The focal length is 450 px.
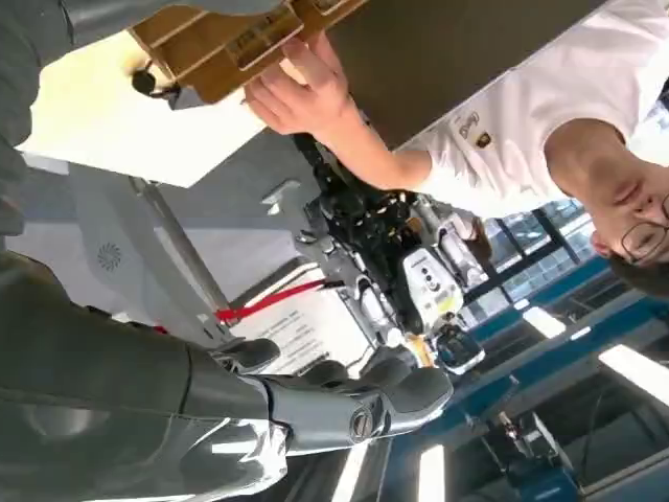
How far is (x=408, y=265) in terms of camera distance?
7.301 ft

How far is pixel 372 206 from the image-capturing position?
2.36 meters

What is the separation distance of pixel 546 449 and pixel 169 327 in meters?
1.83

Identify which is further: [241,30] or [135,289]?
[135,289]

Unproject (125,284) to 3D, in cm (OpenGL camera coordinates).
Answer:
(-71.9, -11.7, -154.7)

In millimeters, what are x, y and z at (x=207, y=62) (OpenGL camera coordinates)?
(-101, 150, -357)

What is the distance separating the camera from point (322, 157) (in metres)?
2.40

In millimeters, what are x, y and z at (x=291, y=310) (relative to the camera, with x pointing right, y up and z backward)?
(-788, -1069, -8200)

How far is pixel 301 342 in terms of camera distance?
322.18 inches

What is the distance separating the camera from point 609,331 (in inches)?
162.06

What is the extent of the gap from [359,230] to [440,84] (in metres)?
1.88

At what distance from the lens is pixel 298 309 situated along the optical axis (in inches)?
322.21

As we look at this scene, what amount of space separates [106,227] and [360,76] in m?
1.37

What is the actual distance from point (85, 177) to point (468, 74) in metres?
1.53

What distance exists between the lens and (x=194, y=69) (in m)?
0.36

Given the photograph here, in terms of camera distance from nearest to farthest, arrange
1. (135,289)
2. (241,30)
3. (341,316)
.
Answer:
(241,30), (135,289), (341,316)

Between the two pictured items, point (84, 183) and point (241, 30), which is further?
point (84, 183)

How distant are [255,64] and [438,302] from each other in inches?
77.15

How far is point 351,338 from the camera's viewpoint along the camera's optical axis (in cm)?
806.9

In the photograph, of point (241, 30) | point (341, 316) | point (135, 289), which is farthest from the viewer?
point (341, 316)

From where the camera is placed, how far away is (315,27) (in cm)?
34.9

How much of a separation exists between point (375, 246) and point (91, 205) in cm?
128.7
